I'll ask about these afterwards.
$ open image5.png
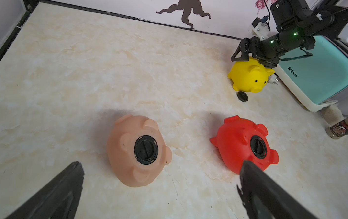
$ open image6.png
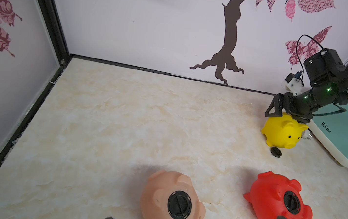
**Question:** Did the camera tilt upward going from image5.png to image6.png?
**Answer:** yes

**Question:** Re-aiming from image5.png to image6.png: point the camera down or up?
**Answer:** up

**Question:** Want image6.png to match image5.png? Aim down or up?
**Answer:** down

